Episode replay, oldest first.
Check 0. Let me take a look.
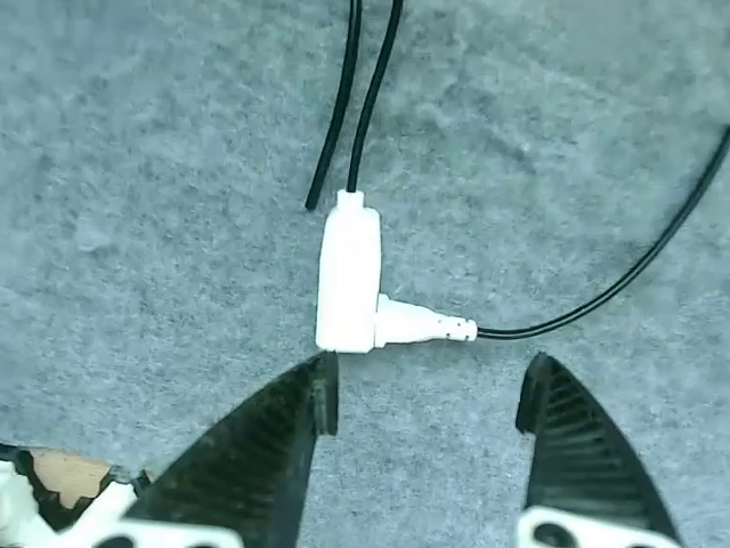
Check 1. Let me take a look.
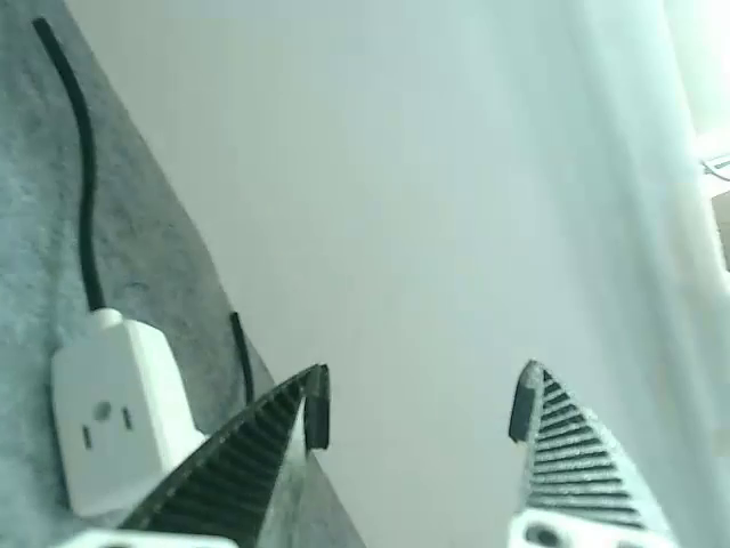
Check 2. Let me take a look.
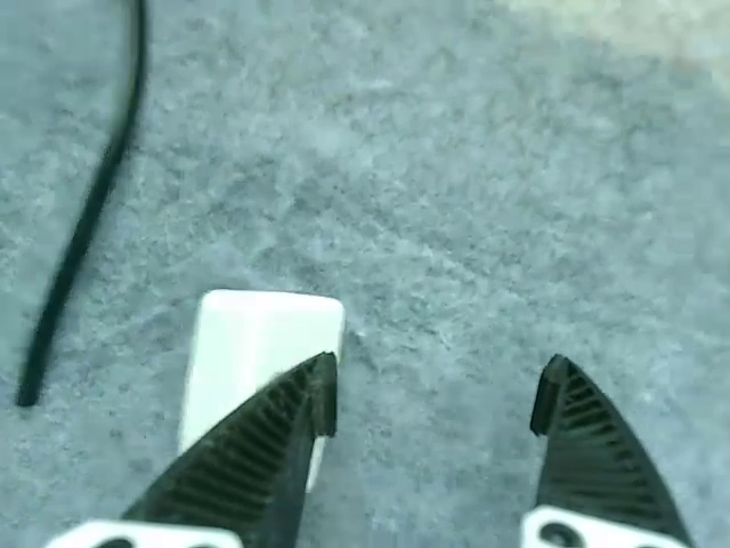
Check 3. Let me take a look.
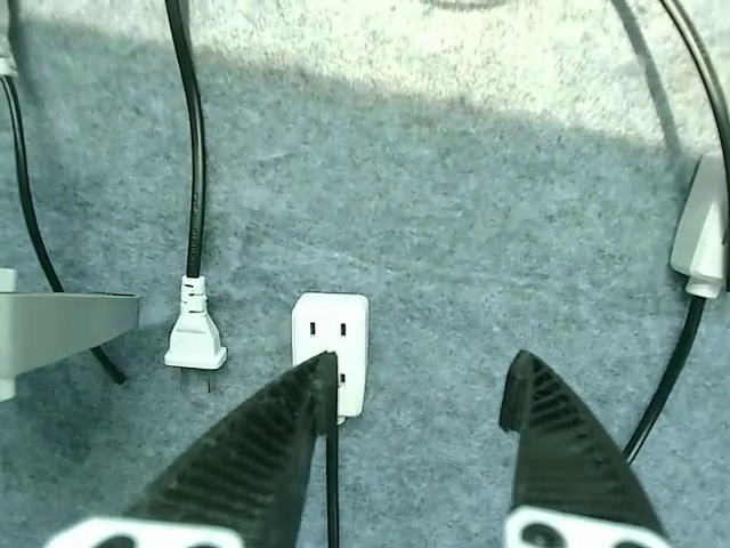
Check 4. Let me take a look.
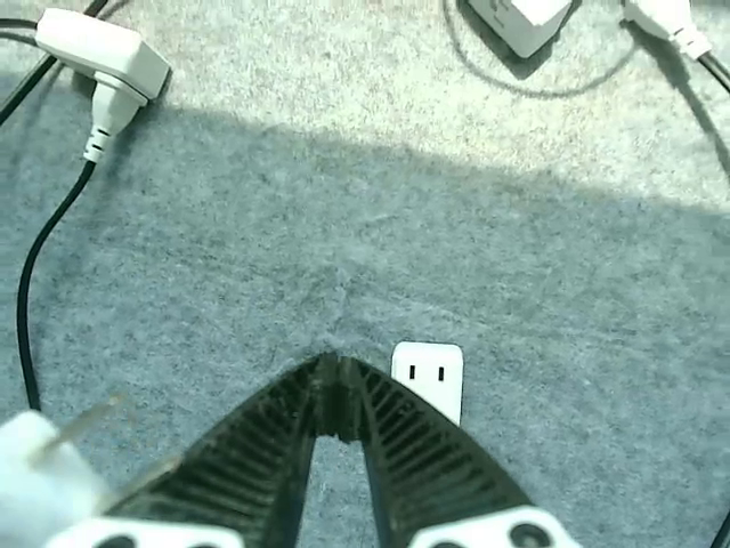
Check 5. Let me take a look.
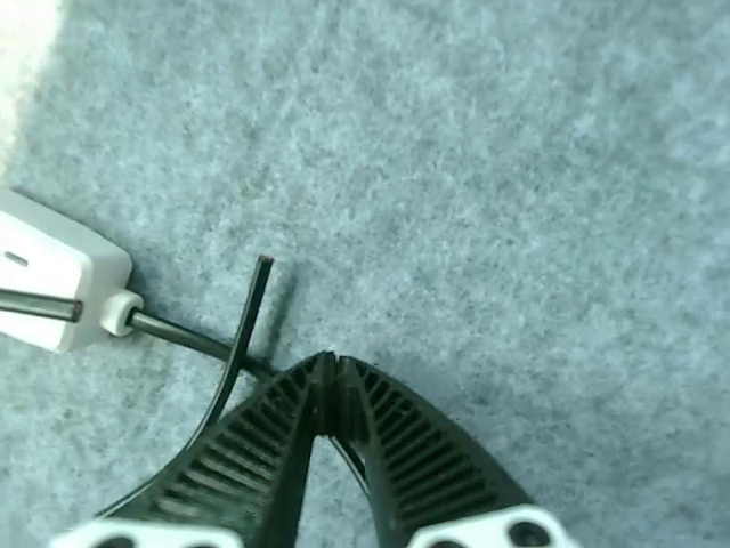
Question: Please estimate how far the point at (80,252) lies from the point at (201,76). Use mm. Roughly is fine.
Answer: 54

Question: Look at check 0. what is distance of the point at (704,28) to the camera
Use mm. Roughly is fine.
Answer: 173

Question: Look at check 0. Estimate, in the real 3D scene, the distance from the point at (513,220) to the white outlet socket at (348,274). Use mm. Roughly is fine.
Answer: 67

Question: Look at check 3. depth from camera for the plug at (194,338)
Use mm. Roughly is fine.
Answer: 216

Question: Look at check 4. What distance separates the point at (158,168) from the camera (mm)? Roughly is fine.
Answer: 251

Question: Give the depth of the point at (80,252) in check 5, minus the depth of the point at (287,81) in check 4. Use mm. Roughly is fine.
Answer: -119

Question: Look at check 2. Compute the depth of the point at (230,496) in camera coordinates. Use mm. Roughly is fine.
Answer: 86

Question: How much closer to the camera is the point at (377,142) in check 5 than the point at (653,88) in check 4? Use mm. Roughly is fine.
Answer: 108

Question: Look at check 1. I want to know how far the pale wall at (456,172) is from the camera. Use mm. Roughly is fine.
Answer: 304

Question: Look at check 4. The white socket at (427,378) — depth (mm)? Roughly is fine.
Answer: 214

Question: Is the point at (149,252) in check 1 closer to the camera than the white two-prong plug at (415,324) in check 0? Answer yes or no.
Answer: no

